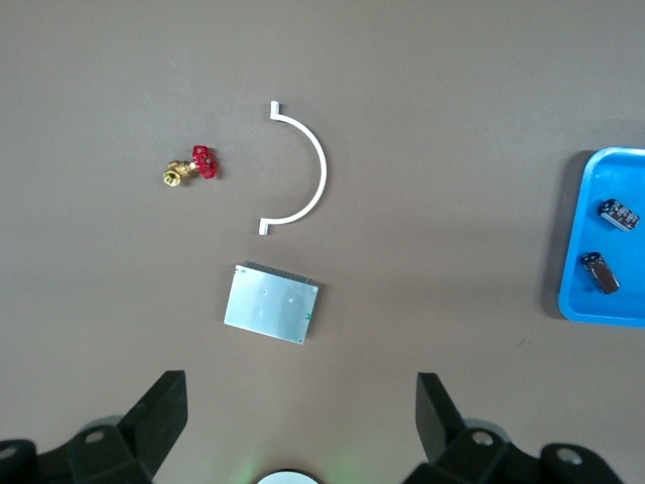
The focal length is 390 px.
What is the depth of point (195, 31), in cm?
56.9
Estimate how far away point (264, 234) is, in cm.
60.7
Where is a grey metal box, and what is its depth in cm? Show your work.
Position in the image: (272, 301)
Edge pixels: (230, 291), (311, 312)
Size in the image = sqrt((311 - 230)^2 + (312 - 291)^2) = 84 px
Physical size: about 12.9 cm
Distance from the camera = focal length * physical size / size in the image = 390 * 12.9 / 84 = 59.9 cm
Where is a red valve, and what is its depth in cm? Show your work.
Position in the image: (203, 155)
Edge pixels: (197, 146), (213, 176)
Size in the image = sqrt((213 - 197)^2 + (176 - 146)^2) = 34 px
Physical size: about 4.8 cm
Distance from the camera = focal length * physical size / size in the image = 390 * 4.8 / 34 = 55.1 cm
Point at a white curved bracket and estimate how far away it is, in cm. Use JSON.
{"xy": [276, 116], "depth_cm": 57.1}
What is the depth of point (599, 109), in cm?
56.6
